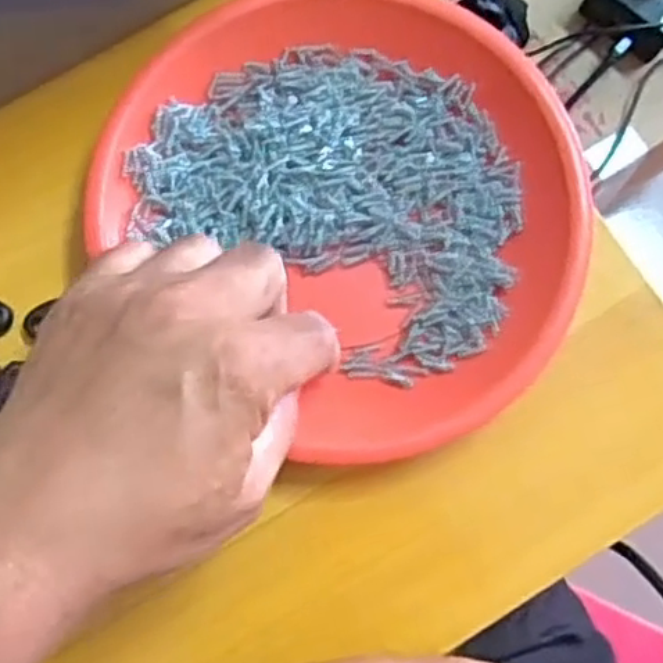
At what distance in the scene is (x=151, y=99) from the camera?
1.131ft

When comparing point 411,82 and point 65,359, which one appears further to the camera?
point 411,82

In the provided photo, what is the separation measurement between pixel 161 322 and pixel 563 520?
0.611 ft

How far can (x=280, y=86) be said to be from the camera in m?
0.356

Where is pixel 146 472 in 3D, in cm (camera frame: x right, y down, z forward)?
(-5.2, 3.9, 24.0)

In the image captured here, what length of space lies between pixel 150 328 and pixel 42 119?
0.175m

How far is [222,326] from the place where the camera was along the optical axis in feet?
0.834

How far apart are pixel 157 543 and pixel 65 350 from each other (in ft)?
0.210

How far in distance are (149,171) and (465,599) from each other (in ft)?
0.697

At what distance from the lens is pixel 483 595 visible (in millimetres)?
349

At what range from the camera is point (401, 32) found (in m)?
0.358

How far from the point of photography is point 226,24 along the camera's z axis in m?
0.352

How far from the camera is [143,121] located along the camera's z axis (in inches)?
13.54

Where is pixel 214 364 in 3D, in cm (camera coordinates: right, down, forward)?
(-3.4, 0.9, 24.9)

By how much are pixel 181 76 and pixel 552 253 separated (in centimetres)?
16.9

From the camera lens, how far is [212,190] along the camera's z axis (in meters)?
0.349

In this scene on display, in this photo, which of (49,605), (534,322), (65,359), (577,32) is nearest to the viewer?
(49,605)

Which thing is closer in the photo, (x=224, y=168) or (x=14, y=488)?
(x=14, y=488)

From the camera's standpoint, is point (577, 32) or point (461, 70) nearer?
point (461, 70)

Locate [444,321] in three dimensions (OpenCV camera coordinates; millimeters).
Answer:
(45, -5, 347)

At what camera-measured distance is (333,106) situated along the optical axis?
35.2 centimetres

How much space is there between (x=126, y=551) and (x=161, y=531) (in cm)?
1.1

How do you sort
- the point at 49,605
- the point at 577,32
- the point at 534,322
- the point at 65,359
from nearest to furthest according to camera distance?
the point at 49,605 → the point at 65,359 → the point at 534,322 → the point at 577,32
